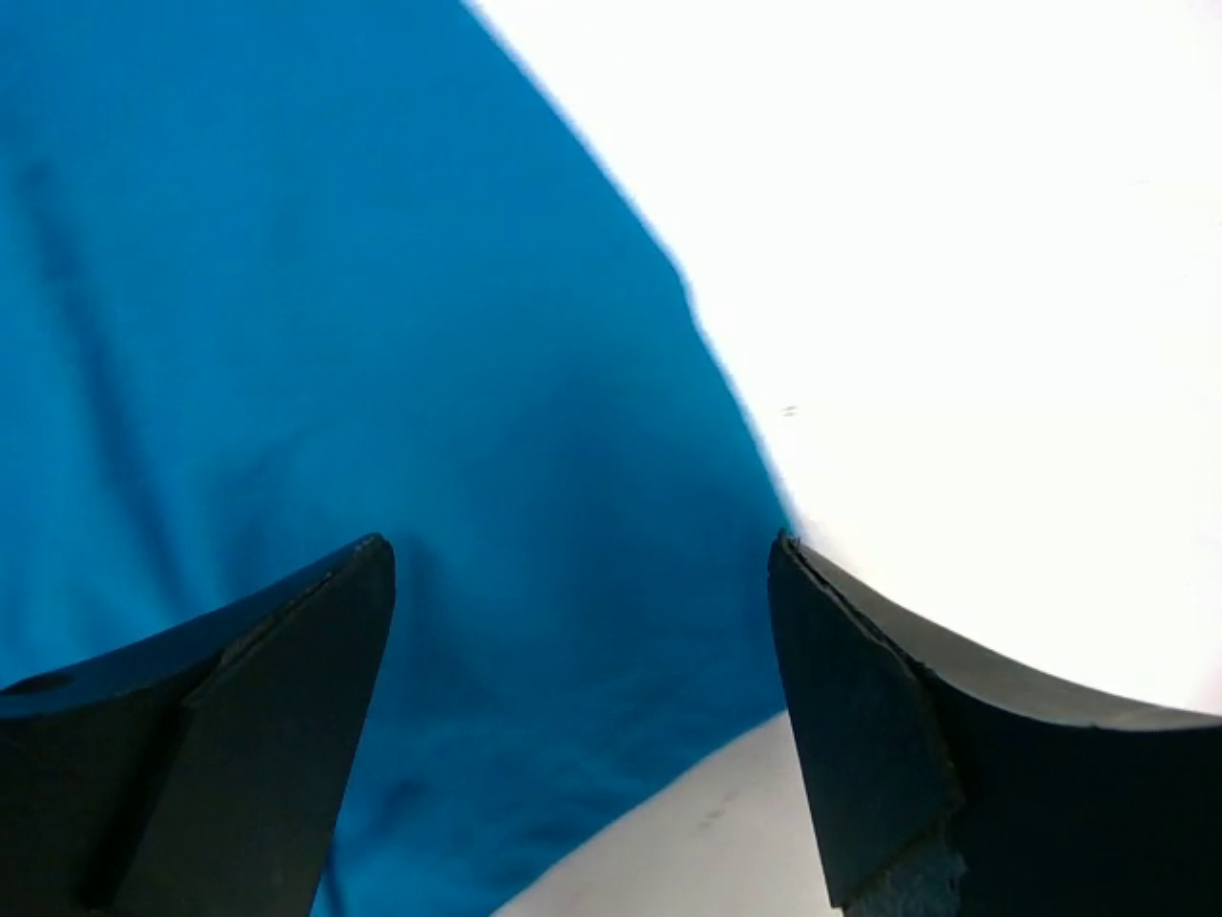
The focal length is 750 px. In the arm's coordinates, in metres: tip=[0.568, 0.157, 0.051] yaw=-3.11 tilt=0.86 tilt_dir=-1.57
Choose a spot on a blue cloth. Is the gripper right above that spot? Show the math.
Blue cloth: at (329, 291)
Going straight down, the gripper lands at: (580, 536)
Error right in the picture ≈ -0.058 m
Error up in the picture ≈ 0.057 m
Picture right, in the arm's axes = (cos(yaw), sin(yaw)) = (cos(-3.11), sin(-3.11)) = (-1.000, -0.032)
Picture up, in the arm's axes = (-sin(yaw), cos(yaw)) = (0.032, -1.000)
Move = error right × picture right + error up × picture up = -0.058 × (-1.000, -0.032) + 0.057 × (0.032, -1.000) = (0.060, -0.055) m
New position = tip + move = (0.568, 0.157) + (0.060, -0.055) = (0.628, 0.102) m
Distance to move = √(0.060² + (-0.055)²) = 0.081 m
Lined up (within 0.02 m)? 0.081 ≥ 0.02, so no
